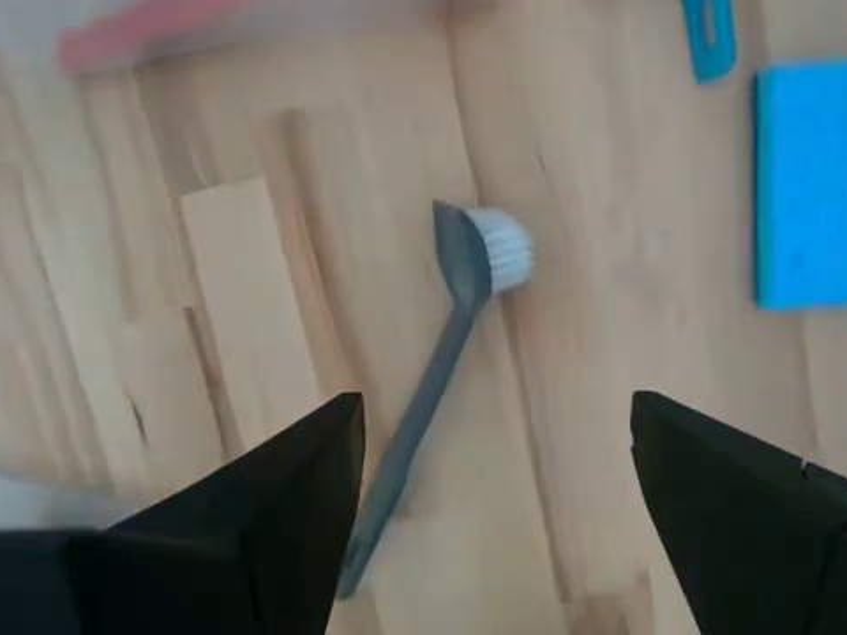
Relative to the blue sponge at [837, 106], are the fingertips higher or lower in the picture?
Lower
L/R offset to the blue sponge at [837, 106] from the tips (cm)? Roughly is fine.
15 cm right
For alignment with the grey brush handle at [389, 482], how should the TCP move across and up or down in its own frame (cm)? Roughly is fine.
4 cm left, 11 cm down
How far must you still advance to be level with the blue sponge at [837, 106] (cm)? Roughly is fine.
About 16 cm
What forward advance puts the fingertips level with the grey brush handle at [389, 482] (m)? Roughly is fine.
About 0.14 m
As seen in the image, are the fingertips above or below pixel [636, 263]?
Below
